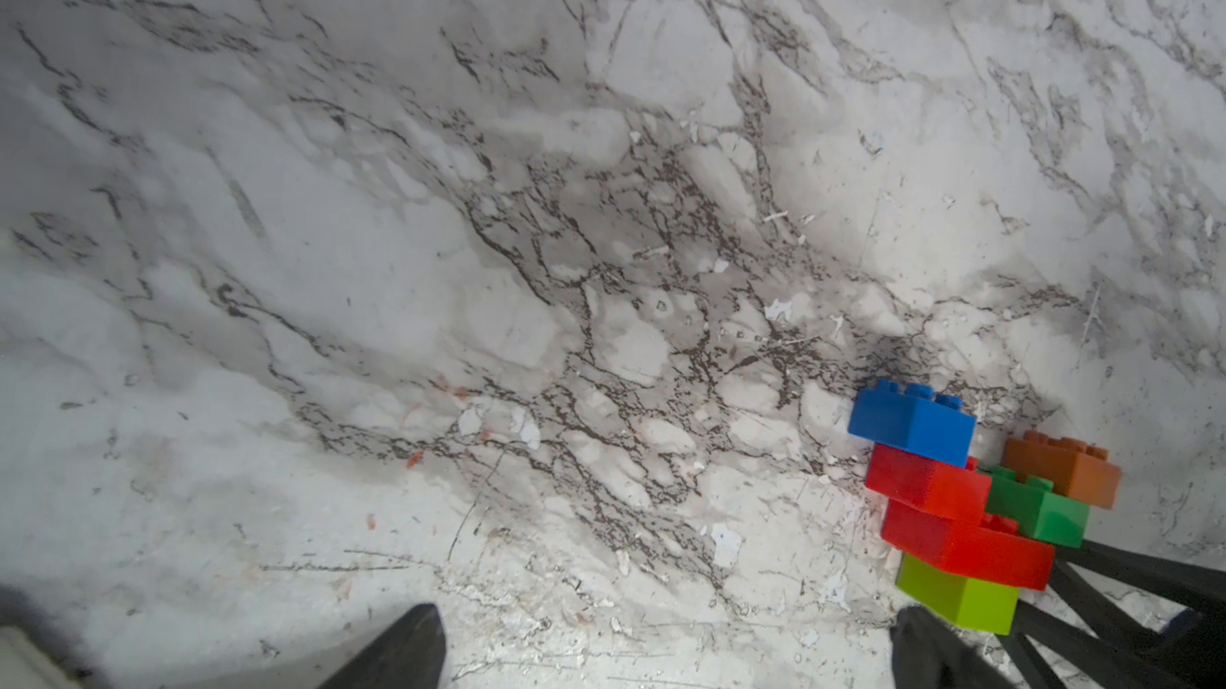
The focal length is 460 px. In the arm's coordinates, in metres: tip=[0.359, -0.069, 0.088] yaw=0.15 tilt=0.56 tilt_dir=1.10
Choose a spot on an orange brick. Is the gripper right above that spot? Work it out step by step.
Orange brick: pixel (1066, 462)
Where the gripper would land: (592, 508)
Error right in the picture ~ 0.198 m
Error up in the picture ~ 0.007 m
Picture right, in the arm's axes = (cos(yaw), sin(yaw)) = (cos(0.15), sin(0.15)) = (0.989, 0.149)
Picture up, in the arm's axes = (-sin(yaw), cos(yaw)) = (-0.149, 0.989)
Move = error right * picture right + error up * picture up = 0.198 * (0.989, 0.149) + 0.007 * (-0.149, 0.989) = (0.195, 0.036) m
Target = tip + move = (0.359, -0.069) + (0.195, 0.036) = (0.554, -0.033) m
Length of the move = sqrt(0.195**2 + 0.036**2) = 0.198 m
Lined up (within 0.02 m)? 0.198 >= 0.02, so no
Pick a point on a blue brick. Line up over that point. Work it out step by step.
Blue brick: pixel (920, 422)
Where the gripper would land: (592, 508)
Error right in the picture ~ 0.113 m
Error up in the picture ~ 0.029 m
Picture right, in the arm's axes = (cos(yaw), sin(yaw)) = (cos(0.15), sin(0.15)) = (0.989, 0.149)
Picture up, in the arm's axes = (-sin(yaw), cos(yaw)) = (-0.149, 0.989)
Move = error right * picture right + error up * picture up = 0.113 * (0.989, 0.149) + 0.029 * (-0.149, 0.989) = (0.107, 0.046) m
Target = tip + move = (0.359, -0.069) + (0.107, 0.046) = (0.466, -0.023) m
Length of the move = sqrt(0.107**2 + 0.046**2) = 0.116 m
Lined up already (within 0.02 m)? 0.116 >= 0.02, so no
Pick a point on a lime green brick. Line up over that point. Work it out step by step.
Lime green brick: pixel (970, 602)
Where the gripper would land: (592, 508)
Error right in the picture ~ 0.142 m
Error up in the picture ~ -0.040 m
Picture right, in the arm's axes = (cos(yaw), sin(yaw)) = (cos(0.15), sin(0.15)) = (0.989, 0.149)
Picture up, in the arm's axes = (-sin(yaw), cos(yaw)) = (-0.149, 0.989)
Move = error right * picture right + error up * picture up = 0.142 * (0.989, 0.149) + (-0.040) * (-0.149, 0.989) = (0.146, -0.018) m
Target = tip + move = (0.359, -0.069) + (0.146, -0.018) = (0.505, -0.087) m
Length of the move = sqrt(0.146**2 + (-0.018)**2) = 0.147 m
Lined up already (within 0.02 m)? 0.147 >= 0.02, so no
